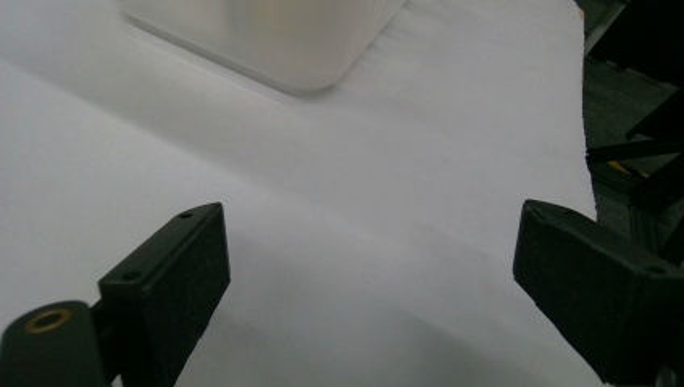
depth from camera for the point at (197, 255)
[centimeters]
7.6 centimeters

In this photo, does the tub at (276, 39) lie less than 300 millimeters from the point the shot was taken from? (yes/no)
yes

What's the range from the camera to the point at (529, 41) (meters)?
0.281 meters

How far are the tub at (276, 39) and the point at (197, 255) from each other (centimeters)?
11.3 centimeters

